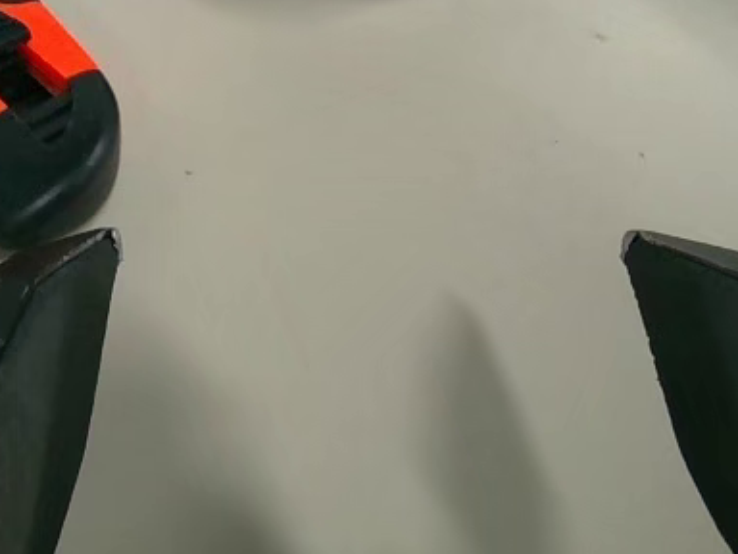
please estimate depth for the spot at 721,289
3.3 in
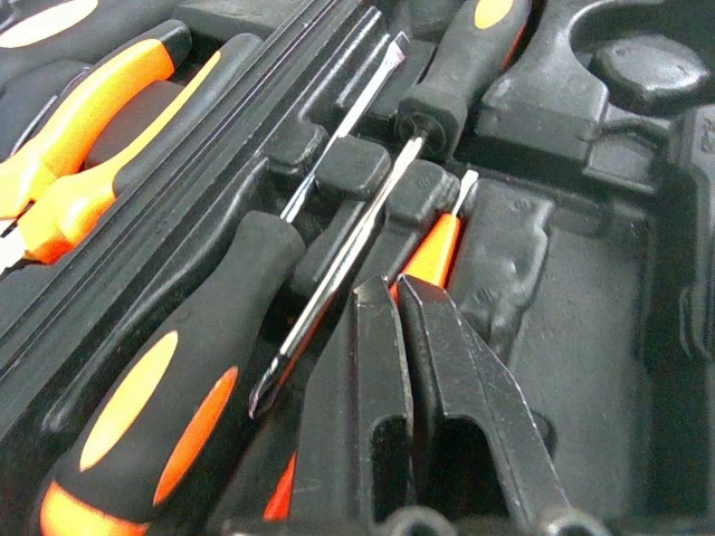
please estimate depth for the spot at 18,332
3.7 in
